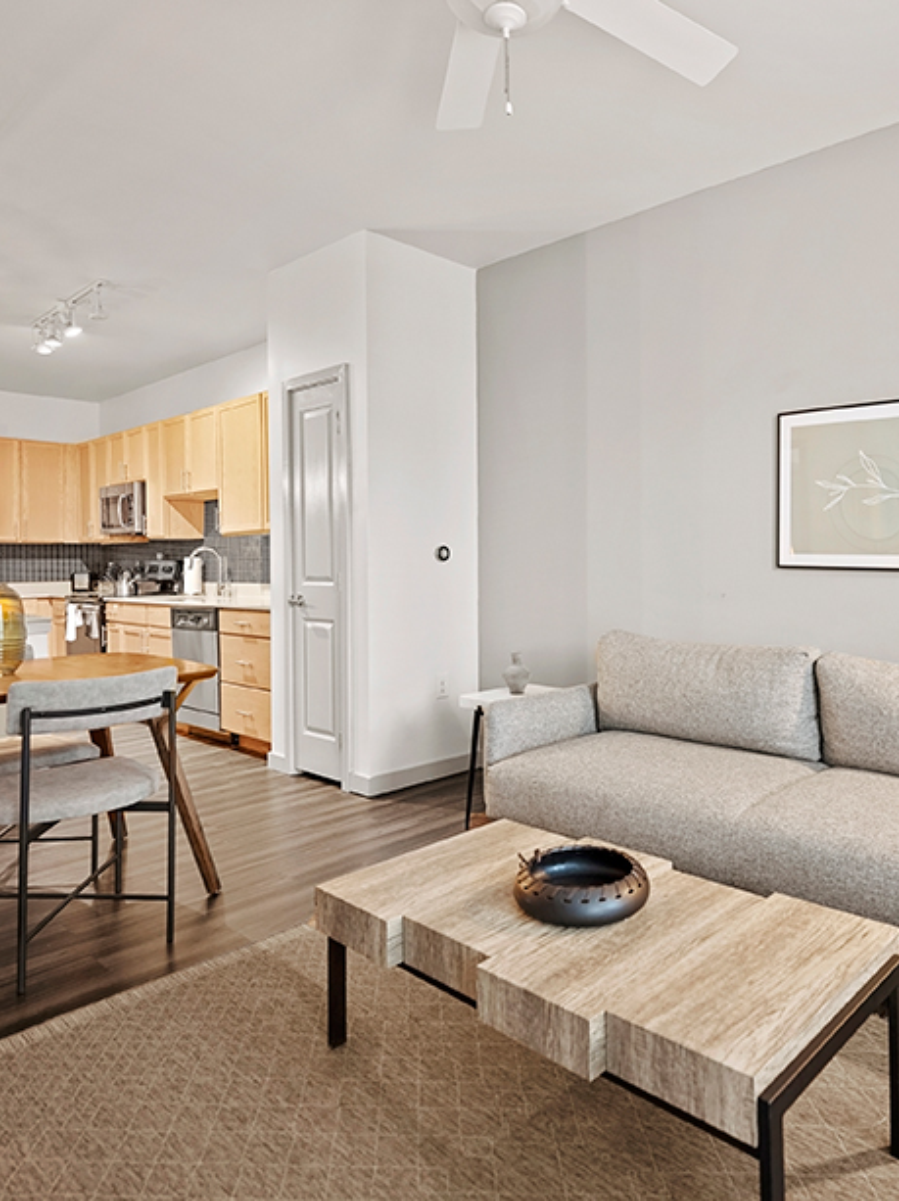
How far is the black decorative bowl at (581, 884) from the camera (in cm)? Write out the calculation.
Edges: (513, 885), (650, 884)
True span ≈ 27.8 cm
Span in pixels = √((650 − 513)² + (885 − 884)²) = 137 px
Focal length ≈ 860 px
Distance from the camera = focal length × true span / span in pixels = 860 × 27.8 / 137 = 174.5 cm
